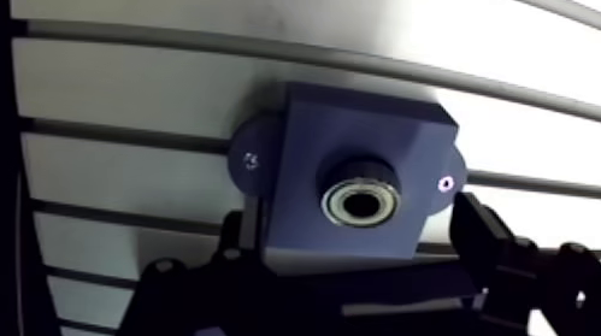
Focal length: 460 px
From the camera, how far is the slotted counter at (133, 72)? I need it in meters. 0.195 m
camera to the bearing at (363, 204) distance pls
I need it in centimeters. 20.3 cm
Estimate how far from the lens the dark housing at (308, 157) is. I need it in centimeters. 19.5 cm
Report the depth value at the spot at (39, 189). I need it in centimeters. 22.1 cm
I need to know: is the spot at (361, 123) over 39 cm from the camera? No
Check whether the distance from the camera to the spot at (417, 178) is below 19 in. Yes
